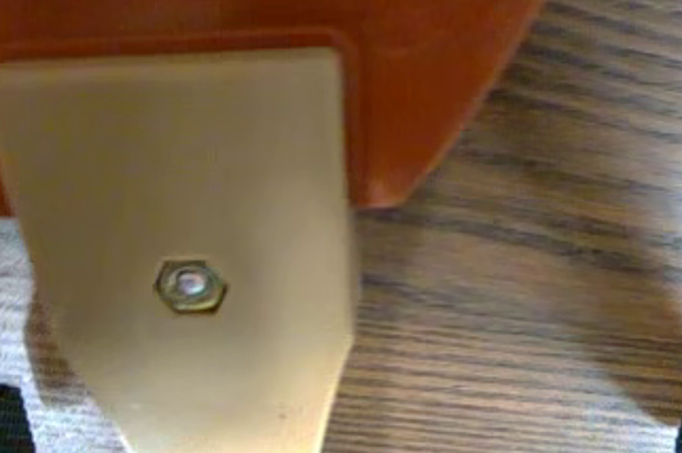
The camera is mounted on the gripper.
Your fingertips get to the orange scraper @ (172, 1) if you move the hand 1.6cm left, 5.9cm up and 0.6cm back.
